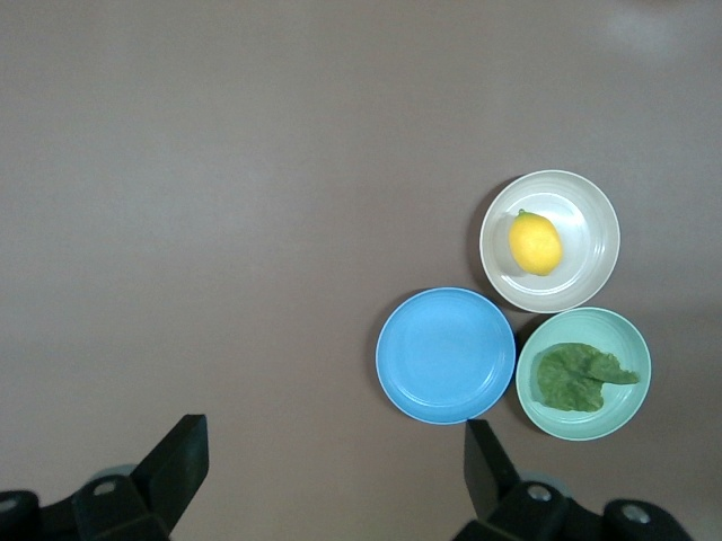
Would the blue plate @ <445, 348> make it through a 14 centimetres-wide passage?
no
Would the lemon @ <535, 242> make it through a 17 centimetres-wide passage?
yes
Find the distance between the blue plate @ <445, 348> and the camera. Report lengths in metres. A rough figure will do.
0.63 metres
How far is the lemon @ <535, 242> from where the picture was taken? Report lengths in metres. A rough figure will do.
0.56 metres
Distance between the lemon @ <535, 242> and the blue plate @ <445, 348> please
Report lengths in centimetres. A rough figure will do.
20 centimetres
